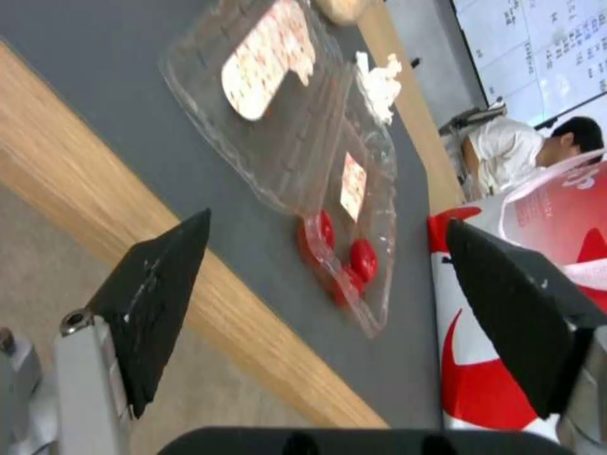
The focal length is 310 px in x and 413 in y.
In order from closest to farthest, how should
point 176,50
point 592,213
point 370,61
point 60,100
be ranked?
point 60,100, point 176,50, point 592,213, point 370,61

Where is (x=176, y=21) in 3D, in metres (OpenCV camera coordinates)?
(-0.075, -0.095, 0.185)

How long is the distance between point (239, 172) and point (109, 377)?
0.14m

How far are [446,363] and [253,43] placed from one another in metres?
0.35

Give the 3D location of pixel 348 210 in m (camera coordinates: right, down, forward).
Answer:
(0.042, -0.014, 0.279)

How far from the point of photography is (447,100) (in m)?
3.43

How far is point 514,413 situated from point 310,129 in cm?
29.5

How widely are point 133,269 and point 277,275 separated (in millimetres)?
123

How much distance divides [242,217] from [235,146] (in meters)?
0.04

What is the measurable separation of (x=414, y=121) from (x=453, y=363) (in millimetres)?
380

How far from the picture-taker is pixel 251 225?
19.6 centimetres

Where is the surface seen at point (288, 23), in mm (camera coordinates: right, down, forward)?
(-12, -131, 260)

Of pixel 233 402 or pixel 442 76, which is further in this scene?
pixel 442 76

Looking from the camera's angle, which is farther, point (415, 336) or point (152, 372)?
point (415, 336)

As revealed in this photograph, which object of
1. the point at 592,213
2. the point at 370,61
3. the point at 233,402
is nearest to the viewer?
the point at 592,213

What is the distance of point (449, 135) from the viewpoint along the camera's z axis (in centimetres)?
210.0

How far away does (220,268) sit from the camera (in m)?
0.17

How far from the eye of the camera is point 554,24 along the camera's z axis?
2583mm

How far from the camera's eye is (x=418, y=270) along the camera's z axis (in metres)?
0.41

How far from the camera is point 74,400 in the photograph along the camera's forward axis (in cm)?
6.0

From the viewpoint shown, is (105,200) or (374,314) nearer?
(105,200)

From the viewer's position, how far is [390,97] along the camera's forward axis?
0.42 meters

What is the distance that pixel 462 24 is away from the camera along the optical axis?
281.9 cm
